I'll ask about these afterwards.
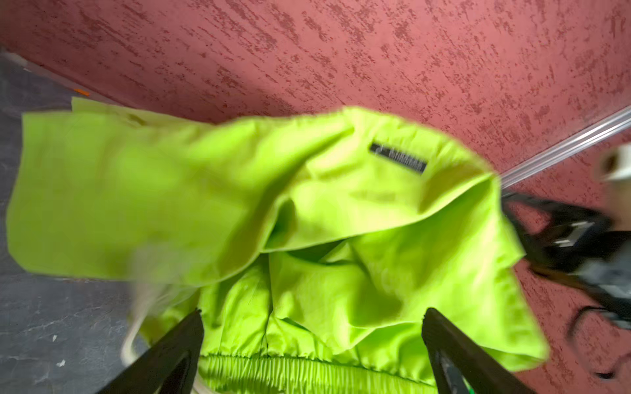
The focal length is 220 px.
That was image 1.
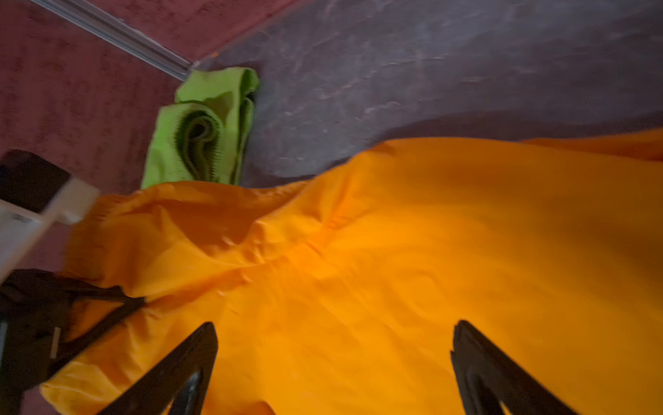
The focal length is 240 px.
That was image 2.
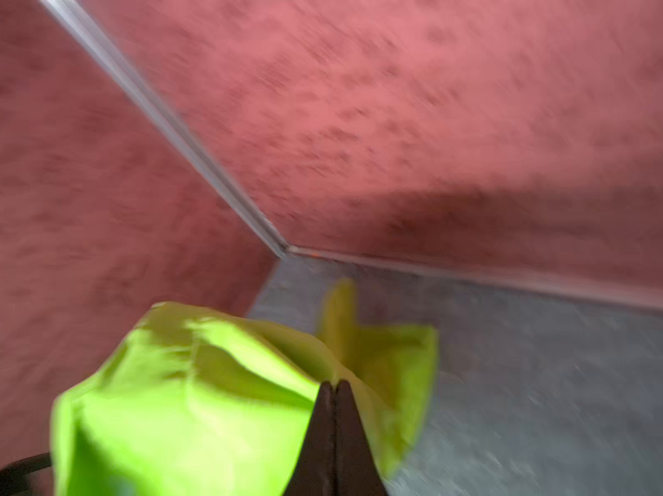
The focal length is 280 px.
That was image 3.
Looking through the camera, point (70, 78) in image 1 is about 424 mm away.
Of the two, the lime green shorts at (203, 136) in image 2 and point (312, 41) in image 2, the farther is the lime green shorts at (203, 136) in image 2.
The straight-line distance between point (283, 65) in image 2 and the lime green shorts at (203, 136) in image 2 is 161 mm.
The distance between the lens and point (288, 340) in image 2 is 232 mm.
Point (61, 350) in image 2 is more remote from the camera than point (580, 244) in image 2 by 53 mm.
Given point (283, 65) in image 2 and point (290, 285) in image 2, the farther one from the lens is point (283, 65) in image 2.
